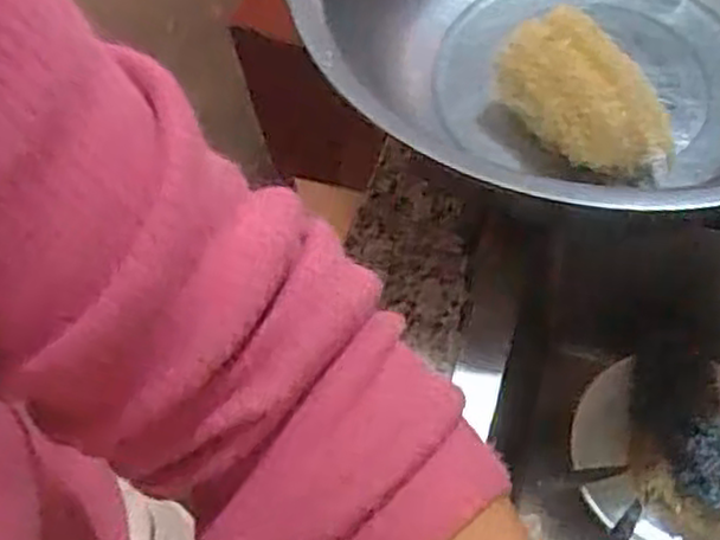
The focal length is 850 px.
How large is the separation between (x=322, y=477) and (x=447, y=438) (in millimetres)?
41

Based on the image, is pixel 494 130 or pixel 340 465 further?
pixel 494 130

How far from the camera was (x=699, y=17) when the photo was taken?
0.517m

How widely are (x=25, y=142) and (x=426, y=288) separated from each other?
28.5 centimetres

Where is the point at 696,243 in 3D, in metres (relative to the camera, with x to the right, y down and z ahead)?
(0.193, -0.014, 0.459)

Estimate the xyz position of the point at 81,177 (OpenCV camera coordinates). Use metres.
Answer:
(-0.064, -0.023, 0.222)

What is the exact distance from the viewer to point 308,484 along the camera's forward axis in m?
0.266

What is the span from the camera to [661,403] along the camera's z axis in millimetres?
515

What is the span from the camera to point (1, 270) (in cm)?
21.7

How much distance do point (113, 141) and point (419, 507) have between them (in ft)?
0.452

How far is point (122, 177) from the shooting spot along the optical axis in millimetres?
229

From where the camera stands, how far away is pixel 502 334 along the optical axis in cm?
55.5

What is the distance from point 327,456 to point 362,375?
0.090ft

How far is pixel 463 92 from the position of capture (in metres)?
0.516

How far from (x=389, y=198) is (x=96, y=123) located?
28.5cm

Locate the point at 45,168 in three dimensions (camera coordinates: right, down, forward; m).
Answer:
(-0.070, -0.024, 0.215)

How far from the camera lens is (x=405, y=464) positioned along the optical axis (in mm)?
270

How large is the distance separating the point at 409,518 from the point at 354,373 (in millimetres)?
47

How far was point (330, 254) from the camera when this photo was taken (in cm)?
28.5
